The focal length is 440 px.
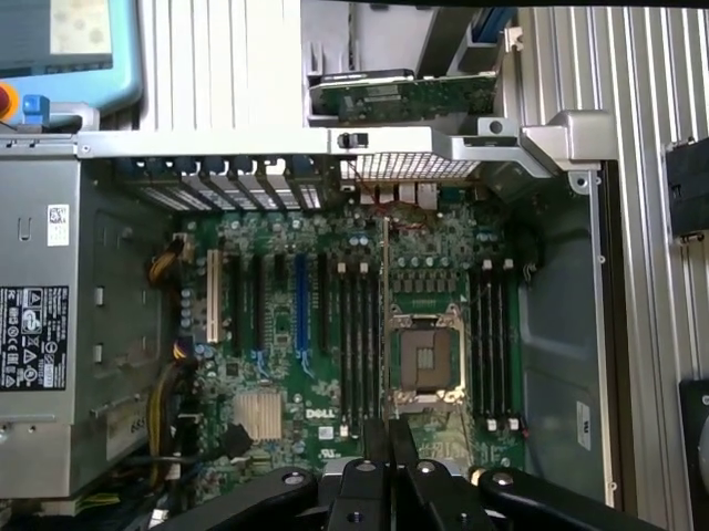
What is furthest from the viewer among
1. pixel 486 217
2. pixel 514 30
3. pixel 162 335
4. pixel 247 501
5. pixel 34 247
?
pixel 486 217

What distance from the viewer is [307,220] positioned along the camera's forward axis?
0.42 metres

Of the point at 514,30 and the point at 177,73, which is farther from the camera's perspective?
the point at 177,73

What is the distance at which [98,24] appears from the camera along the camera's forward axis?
0.41 m

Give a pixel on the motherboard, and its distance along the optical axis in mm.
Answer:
[289,387], 411 mm

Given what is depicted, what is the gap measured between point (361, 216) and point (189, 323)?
193mm

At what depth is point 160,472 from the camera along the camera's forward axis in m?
0.33

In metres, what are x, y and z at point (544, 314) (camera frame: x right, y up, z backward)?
(0.164, -0.038, -0.374)

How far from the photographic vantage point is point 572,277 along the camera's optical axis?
311 mm

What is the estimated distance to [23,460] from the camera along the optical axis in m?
0.26

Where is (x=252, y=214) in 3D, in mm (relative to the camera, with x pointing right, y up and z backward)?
(-98, 55, -422)

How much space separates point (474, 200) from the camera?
1.370ft

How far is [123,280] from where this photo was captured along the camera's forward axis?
0.33 metres

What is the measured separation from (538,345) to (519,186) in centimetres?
14.6

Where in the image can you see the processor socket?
(427, 358)

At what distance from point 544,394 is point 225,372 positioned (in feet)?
0.94

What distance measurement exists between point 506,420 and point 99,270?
35.9 cm

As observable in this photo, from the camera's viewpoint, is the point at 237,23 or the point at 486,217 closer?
the point at 486,217

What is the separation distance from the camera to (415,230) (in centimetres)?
42.3

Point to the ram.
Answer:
(387, 288)
